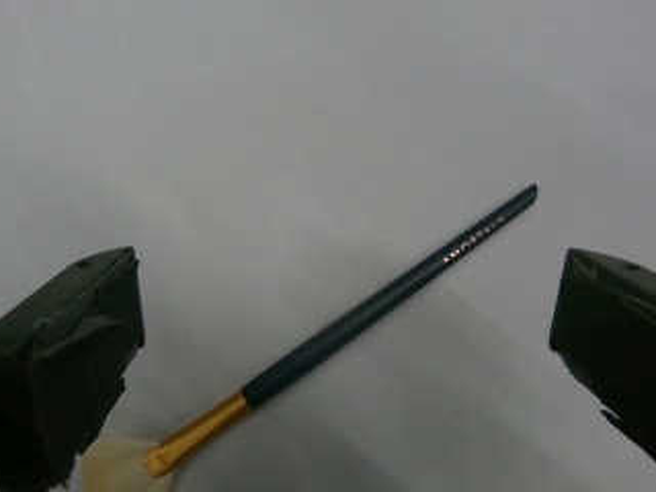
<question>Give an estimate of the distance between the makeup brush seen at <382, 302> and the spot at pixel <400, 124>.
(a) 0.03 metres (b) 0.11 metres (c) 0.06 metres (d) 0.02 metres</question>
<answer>c</answer>
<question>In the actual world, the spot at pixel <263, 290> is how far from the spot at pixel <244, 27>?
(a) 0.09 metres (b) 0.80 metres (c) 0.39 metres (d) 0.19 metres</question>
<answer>a</answer>
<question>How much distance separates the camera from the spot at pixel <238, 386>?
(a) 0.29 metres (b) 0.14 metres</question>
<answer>b</answer>
